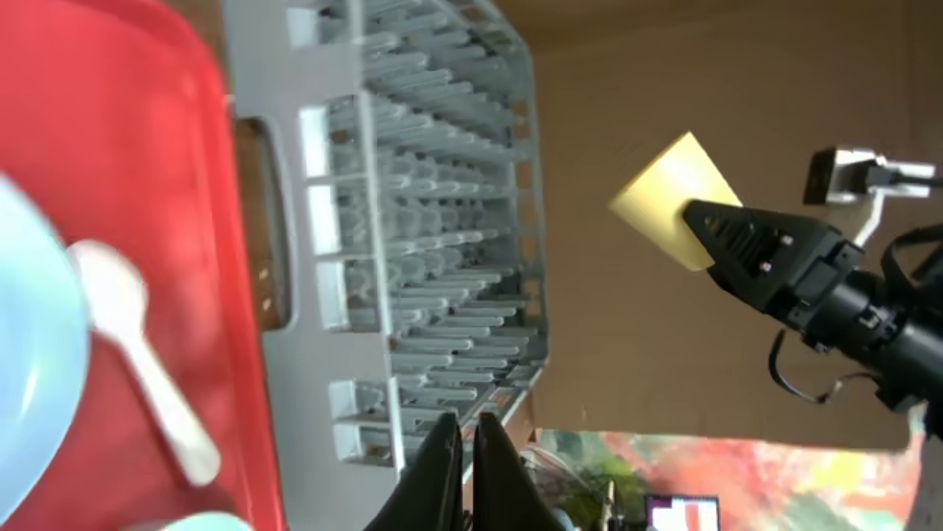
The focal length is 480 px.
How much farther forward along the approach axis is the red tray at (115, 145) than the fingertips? About 0.185m, forward only.
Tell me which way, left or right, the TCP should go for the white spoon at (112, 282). Going by the photo, left.
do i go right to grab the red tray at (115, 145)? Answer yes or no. no
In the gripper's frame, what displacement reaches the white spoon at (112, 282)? You'd move 0.181m to the left, 0.040m down and 0.140m forward.
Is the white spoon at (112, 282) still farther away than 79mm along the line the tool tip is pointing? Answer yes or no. yes
